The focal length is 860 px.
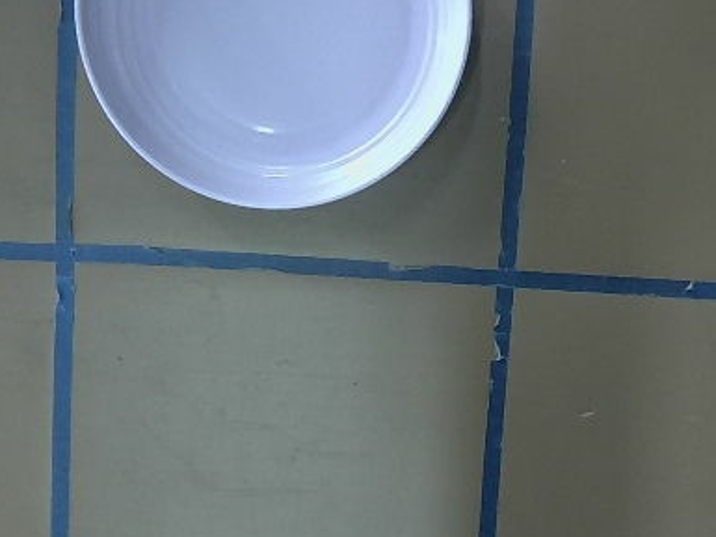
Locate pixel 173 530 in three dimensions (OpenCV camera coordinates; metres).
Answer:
(-0.105, 0.150, 0.503)

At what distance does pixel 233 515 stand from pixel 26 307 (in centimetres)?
16.4

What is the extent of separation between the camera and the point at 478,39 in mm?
461

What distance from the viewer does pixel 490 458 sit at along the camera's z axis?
485mm

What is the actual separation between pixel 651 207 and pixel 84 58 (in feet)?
1.012

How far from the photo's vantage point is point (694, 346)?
470 mm

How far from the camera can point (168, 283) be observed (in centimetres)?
48.8

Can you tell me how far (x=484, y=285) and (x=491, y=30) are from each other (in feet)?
0.454

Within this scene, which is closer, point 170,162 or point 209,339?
point 170,162

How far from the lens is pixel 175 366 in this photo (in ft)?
1.616

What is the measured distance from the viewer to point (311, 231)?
47.9cm

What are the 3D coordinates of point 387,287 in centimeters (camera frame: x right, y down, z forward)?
(1.7, 1.0, 47.9)

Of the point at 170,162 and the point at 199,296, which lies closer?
the point at 170,162

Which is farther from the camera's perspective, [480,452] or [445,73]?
[480,452]

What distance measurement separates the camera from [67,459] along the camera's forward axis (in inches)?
19.81

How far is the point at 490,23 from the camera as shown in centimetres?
46.0

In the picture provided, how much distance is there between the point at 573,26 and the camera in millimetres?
457

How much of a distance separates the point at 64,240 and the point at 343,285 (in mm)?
155

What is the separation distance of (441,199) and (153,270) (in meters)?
0.164

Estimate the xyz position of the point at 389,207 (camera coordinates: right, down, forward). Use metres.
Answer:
(0.017, -0.034, 0.474)

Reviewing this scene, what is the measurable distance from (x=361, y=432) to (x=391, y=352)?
0.049 m
